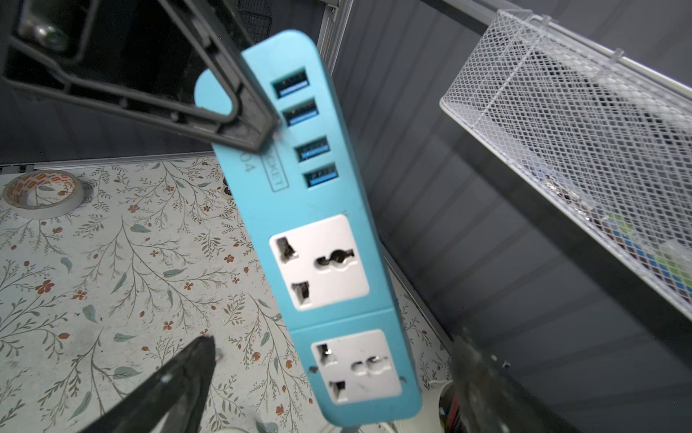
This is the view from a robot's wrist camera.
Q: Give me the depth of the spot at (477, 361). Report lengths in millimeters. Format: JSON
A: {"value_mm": 84}
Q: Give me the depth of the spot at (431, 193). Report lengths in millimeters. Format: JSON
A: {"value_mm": 505}
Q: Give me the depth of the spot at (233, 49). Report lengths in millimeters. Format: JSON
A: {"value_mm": 81}
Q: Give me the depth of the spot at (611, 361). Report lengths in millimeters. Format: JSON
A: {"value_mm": 329}
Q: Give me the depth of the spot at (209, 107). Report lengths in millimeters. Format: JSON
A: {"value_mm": 87}
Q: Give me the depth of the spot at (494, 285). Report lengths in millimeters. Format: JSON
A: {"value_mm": 436}
